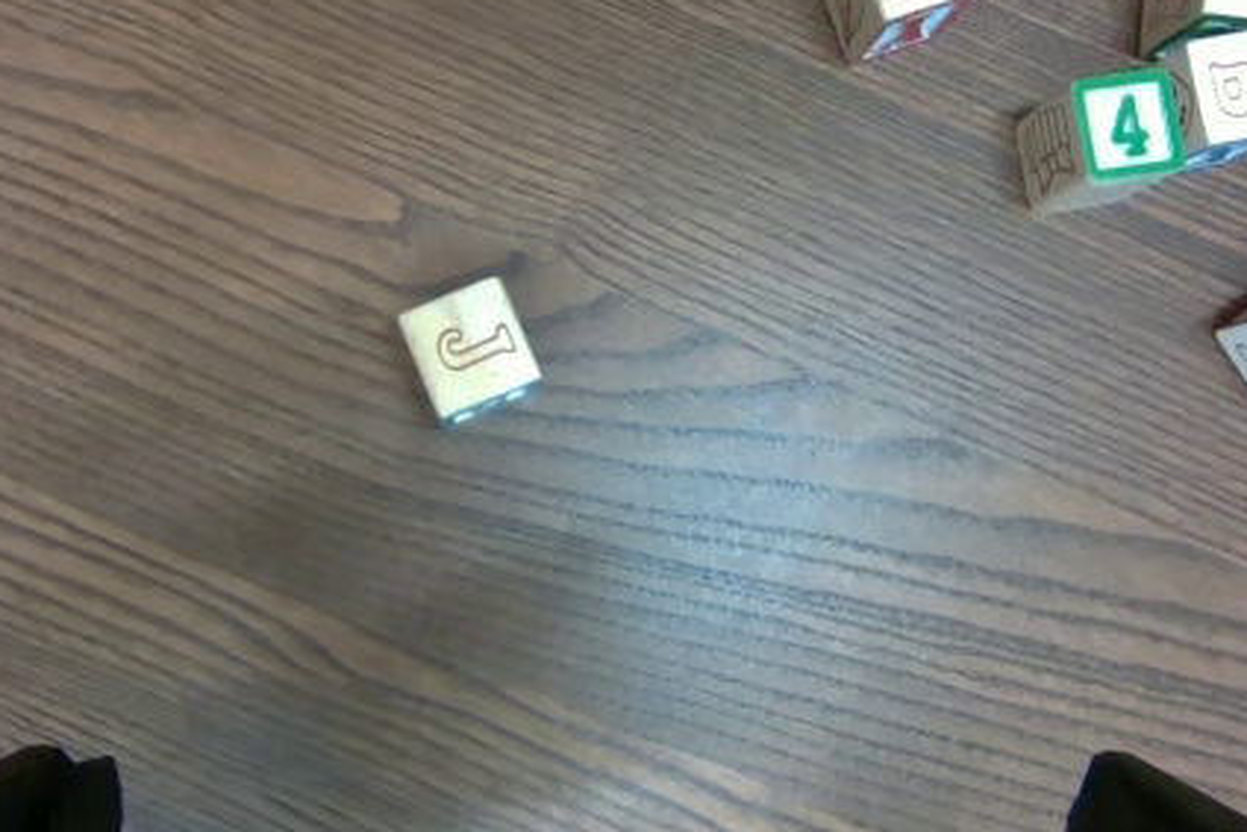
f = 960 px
the pale wooden cube located at (x=466, y=336) est. width: 1.1 in
measured depth of the pale wooden cube located at (x=466, y=336): 10.1 in
